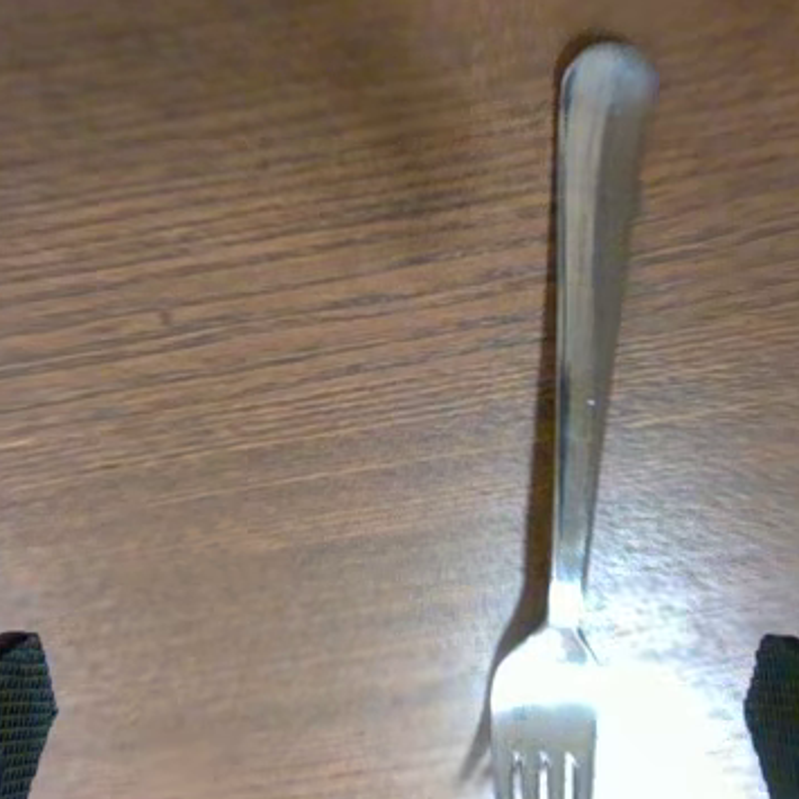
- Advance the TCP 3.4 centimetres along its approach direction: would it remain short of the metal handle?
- Yes.
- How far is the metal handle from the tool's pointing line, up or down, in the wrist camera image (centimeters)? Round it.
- Move 7 centimetres up.
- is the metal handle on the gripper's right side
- Yes.
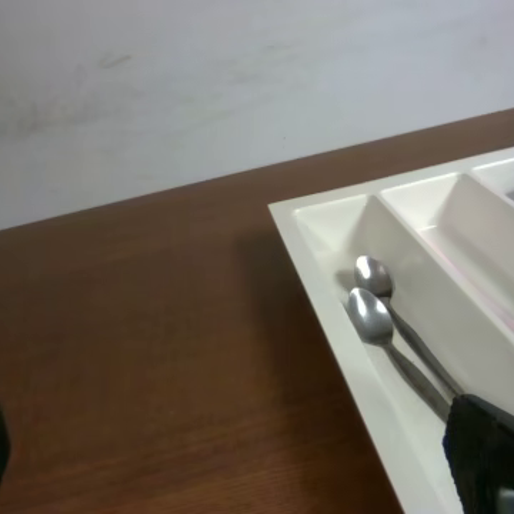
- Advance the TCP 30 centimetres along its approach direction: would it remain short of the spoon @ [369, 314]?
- No.
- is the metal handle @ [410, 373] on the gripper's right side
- Yes.
